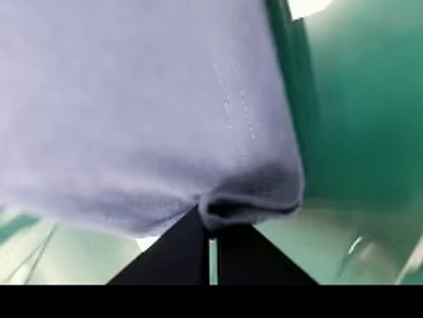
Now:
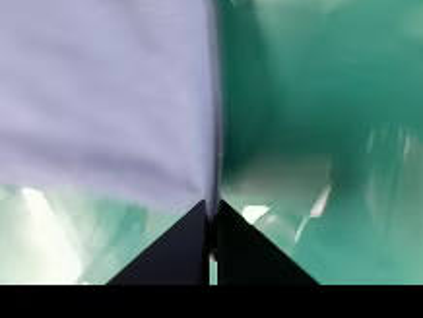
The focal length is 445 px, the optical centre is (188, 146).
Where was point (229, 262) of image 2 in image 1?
on the gripper
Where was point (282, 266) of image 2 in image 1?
on the gripper
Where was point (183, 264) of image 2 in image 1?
on the gripper
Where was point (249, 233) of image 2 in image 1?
on the gripper
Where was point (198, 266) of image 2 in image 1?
on the gripper
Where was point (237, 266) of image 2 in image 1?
on the gripper
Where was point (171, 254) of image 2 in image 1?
on the gripper
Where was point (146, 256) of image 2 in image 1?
on the gripper
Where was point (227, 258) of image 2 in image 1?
on the gripper
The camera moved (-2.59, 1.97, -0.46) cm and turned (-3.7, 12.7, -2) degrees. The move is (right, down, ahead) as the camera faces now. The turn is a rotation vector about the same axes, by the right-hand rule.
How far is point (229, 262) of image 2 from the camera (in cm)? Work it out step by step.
In image 1: it moves with the camera, so can't triangulate
Depth by eye ≈ 12.1 cm
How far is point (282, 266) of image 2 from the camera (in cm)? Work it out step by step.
In image 1: it moves with the camera, so can't triangulate
Depth by eye ≈ 11.2 cm
